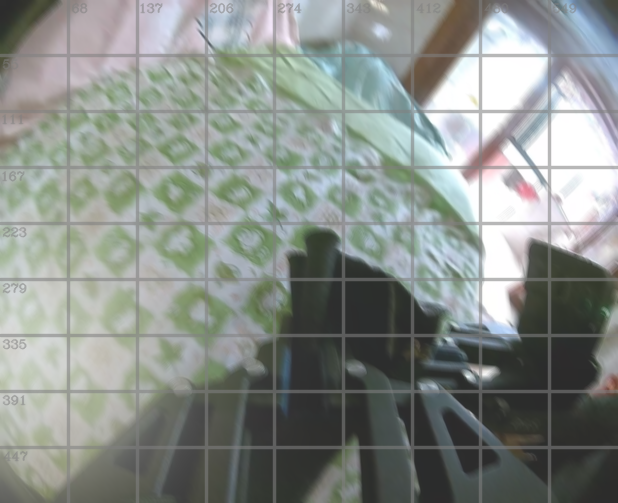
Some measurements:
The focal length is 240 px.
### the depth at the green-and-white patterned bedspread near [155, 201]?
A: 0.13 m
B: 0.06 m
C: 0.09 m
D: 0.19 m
D

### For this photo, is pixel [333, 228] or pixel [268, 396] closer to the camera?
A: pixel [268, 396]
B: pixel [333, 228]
A

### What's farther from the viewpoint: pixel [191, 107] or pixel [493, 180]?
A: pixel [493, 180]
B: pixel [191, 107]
A

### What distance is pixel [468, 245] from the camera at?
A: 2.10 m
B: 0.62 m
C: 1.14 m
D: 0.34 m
D

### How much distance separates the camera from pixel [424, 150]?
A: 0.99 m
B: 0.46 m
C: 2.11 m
B

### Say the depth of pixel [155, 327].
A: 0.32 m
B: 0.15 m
B

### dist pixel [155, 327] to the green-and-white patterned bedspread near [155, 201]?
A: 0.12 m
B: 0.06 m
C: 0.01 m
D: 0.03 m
A

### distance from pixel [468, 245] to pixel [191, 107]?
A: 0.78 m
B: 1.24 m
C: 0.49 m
C

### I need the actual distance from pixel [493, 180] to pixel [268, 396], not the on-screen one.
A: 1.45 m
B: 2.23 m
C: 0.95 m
B

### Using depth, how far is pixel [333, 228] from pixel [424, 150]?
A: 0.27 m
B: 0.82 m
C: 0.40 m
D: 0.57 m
C

